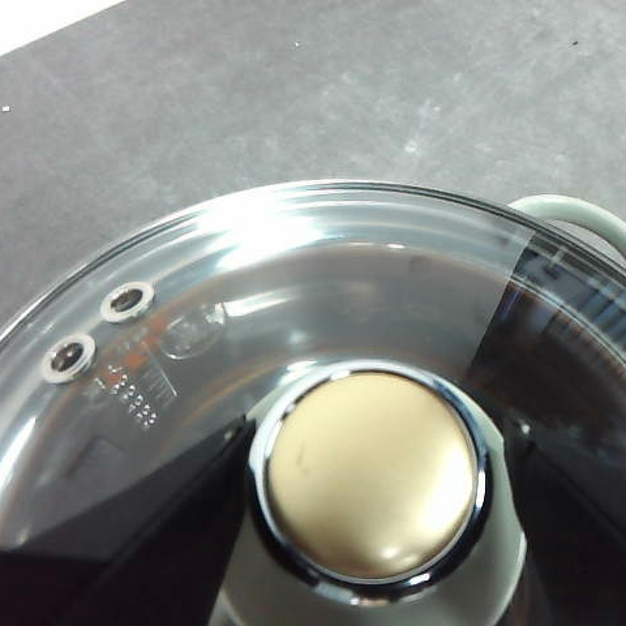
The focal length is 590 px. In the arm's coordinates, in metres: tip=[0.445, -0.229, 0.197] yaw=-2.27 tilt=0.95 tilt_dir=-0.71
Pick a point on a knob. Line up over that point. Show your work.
Knob: at (377, 476)
Spot straight below the gripper: (378, 433)
Error right in the picture ≈ 0.000 m
Error up in the picture ≈ -0.014 m
Picture right, in the arm's axes = (cos(yaw), sin(yaw)) = (cos(-2.27), sin(-2.27)) = (-0.644, -0.765)
Picture up, in the arm's axes = (-sin(yaw), cos(yaw)) = (0.765, -0.644)
Move = error right × picture right + error up × picture up = 0.000 × (-0.644, -0.765) + (-0.014) × (0.765, -0.644) = (-0.011, 0.009) m
Goal = tip + move = (0.445, -0.229) + (-0.011, 0.009) = (0.434, -0.220) m
Distance to move = √((-0.011)² + 0.009²) = 0.014 m
Lined up before moving (within 0.02 m)? 0.014 < 0.02, so yes
